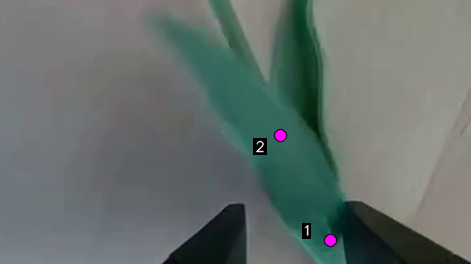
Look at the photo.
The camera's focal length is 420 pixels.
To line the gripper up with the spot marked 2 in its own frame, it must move 2 cm up.
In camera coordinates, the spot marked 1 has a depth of 12 cm.
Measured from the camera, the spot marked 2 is 11 cm away.
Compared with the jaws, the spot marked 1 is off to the right.
